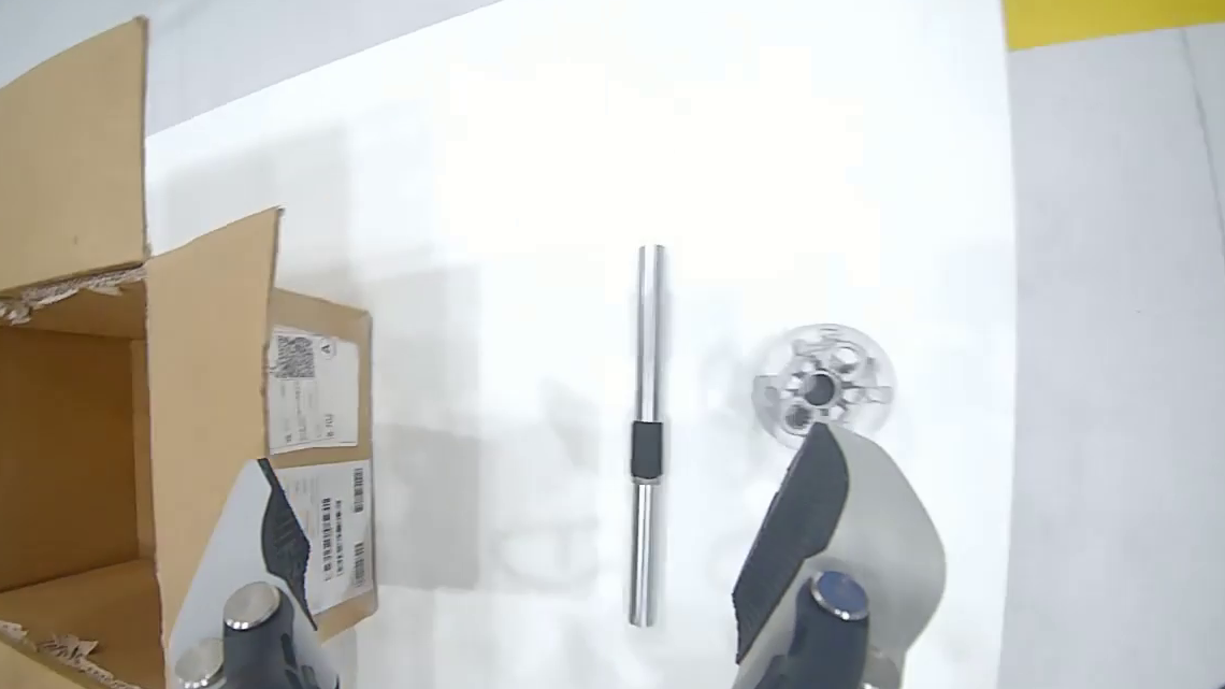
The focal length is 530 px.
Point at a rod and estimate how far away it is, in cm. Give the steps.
Location: (649, 430)
Edge pixels: (640, 627), (654, 245)
Size in pixels = √((654 − 640)² + (627 − 245)²) = 382 px
True size ≈ 22.8 cm
Distance = focal length × true size ÷ size in pixels = 530 × 22.8 ÷ 382 = 31.6 cm
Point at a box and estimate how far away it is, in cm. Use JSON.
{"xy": [45, 443], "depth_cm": 43.4}
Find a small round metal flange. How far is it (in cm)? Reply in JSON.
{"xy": [823, 386], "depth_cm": 23.2}
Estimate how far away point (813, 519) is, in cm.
8.8
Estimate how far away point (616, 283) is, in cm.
32.4
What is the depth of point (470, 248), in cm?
36.2
